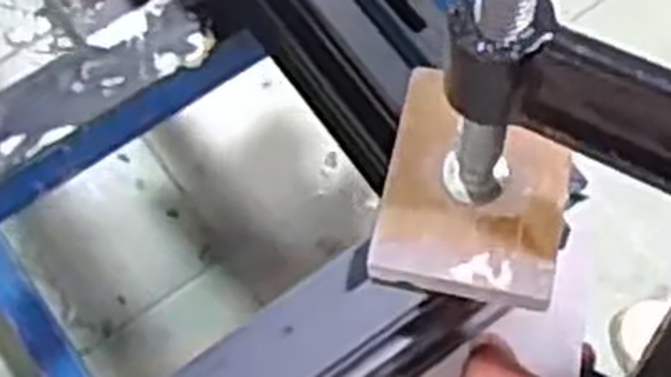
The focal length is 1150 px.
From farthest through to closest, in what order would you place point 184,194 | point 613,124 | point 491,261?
point 184,194
point 491,261
point 613,124

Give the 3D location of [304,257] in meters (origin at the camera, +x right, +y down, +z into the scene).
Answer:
(-0.036, 0.082, 1.378)

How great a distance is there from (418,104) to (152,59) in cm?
20.6

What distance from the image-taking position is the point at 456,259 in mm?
380

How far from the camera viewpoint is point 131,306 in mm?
1350

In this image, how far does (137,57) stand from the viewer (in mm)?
572

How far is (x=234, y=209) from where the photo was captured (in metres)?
1.403

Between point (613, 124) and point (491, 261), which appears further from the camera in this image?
point (491, 261)

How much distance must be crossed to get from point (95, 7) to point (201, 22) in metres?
0.102

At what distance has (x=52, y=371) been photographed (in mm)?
1116

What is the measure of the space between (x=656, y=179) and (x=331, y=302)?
0.433 feet

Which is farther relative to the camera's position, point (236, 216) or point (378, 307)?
point (236, 216)

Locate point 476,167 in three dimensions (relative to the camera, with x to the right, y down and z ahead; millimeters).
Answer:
(47, -7, 386)

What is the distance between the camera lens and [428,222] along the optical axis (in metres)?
0.387

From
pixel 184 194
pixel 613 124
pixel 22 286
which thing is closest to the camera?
pixel 613 124

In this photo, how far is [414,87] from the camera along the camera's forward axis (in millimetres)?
408

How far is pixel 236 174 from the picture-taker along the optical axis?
1.396 metres

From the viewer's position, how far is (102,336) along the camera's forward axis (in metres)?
1.341

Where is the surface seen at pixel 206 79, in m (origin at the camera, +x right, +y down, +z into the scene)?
(-0.065, -0.055, 0.582)

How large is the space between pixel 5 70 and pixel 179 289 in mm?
392

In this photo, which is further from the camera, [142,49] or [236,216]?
[236,216]

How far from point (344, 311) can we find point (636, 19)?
1.165 m
